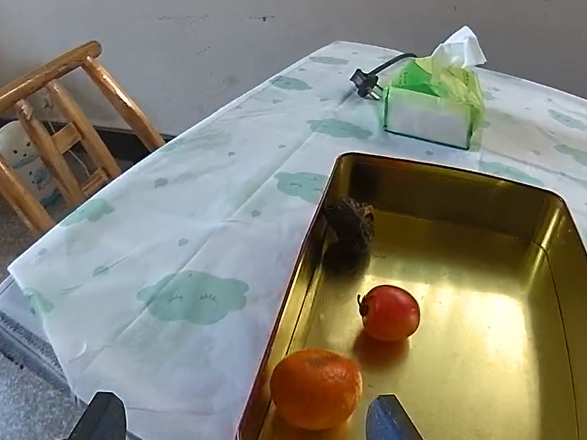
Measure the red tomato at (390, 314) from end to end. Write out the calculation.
True size: about 3.3 cm
Edge pixels: (382, 284), (398, 343)
Size in the image = sqrt((398 - 382)^2 + (343 - 284)^2) = 61 px
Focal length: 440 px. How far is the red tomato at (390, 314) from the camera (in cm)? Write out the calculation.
Depth = focal length * true size / size in the image = 440 * 3.3 / 61 = 23.8 cm
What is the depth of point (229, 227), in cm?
32.5
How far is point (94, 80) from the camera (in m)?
0.759
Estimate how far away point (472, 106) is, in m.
0.373
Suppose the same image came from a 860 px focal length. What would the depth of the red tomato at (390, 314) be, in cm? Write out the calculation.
Depth = focal length * true size / size in the image = 860 * 3.3 / 61 = 46.5 cm
